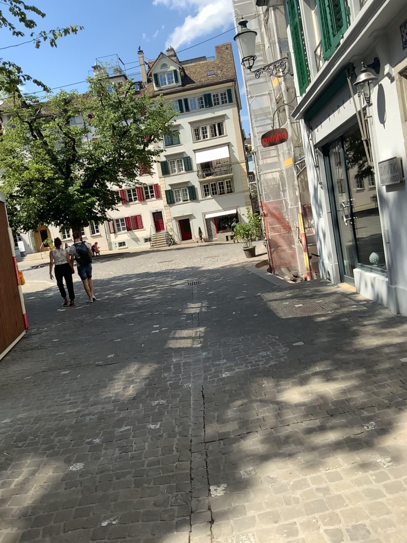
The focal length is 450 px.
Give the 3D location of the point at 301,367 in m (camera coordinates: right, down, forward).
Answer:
(0.87, 0.87, 4.08)

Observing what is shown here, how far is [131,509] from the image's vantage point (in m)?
2.42

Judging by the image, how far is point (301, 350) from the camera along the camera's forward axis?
4.55 m

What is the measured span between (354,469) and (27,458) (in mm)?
2184

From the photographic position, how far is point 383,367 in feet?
12.0

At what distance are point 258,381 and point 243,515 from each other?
5.80 feet

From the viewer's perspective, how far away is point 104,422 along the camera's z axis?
3.60 m

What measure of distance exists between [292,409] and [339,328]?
6.47 ft

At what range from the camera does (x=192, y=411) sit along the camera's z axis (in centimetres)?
358

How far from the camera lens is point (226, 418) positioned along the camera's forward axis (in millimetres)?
3348

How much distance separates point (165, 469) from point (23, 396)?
7.32 feet

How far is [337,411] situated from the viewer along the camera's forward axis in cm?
307

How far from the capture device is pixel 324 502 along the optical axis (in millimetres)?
2172

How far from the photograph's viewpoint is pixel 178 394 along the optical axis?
3984 mm

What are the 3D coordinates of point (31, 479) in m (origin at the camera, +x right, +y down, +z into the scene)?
(-1.09, 1.33, 2.87)

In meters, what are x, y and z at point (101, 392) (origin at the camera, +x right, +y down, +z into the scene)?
(-0.96, 1.15, 4.26)
